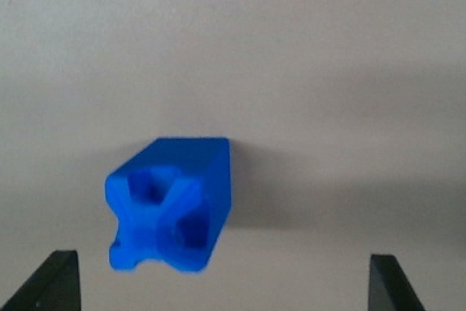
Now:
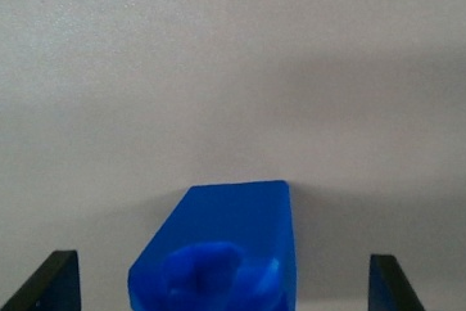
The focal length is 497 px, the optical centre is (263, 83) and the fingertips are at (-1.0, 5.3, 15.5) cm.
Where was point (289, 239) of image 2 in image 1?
[226, 179]
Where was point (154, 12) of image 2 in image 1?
[140, 7]
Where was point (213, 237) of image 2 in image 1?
[167, 163]
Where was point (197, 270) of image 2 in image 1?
[152, 185]
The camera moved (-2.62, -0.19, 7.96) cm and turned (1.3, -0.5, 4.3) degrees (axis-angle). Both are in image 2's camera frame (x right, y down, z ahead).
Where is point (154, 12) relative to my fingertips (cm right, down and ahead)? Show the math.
Match in image 1: (140, 7)
Lens distortion: small
With the camera's turn undone = (140, 7) rotated by (-1.3, 0.5, -4.3) degrees = (140, 28)
Shift in y = 28 - 12 = 16 px
Pixels from centre = 28 - 83 = -55 px
Depth = (focal length × move down - pixels from centre × move ahead) / shift = (497 × (-0.19) - (-55) × 7.96) / 16 = (-94.43 - (-437.8)) / 16 = 343.37 / 16 = 21.5 cm
Right of the camera = (x - centre x) × depth / focal length = (154 - 263) × 21.5 / 497 = -4.7 cm
Down from the camera = (y - centre y) × depth / focal length = (12 - 83) × 21.5 / 497 = -3.1 cm
From the fingertips = (right, down, depth) - fingertips = (-4.7, -3.1, 21.5) - (-1.0, 5.3, 15.5) = (-3.7, -8.4, 6.0) cm
Between the fingers? no
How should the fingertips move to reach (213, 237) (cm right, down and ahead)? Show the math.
Match in image 1: (167, 163)
Lens distortion: small
With the camera's turn undone = (167, 163) rotated by (-1.3, 0.5, -4.3) degrees = (178, 181)
Shift in y = 181 - 237 = -56 px
Pixels from centre = 181 - 83 = 98 px
Depth = (focal length × move down - pixels from centre × move ahead) / shift = (497 × (-0.19) - 98 × 7.96) / (-56) = (-94.43 - 780.08) / (-56) = -874.51 / (-56) = 15.6 cm
Right of the camera = (x - centre x) × depth / focal length = (213 - 263) × 15.6 / 497 = -1.6 cm
Down from the camera = (y - centre y) × depth / focal length = (237 - 83) × 15.6 / 497 = 4.8 cm
From the fingertips = (right, down, depth) - fingertips = (-1.6, 4.8, 15.6) - (-1.0, 5.3, 15.5) = (-0.6, -0.5, 0.1) cm
Between the fingers? yes
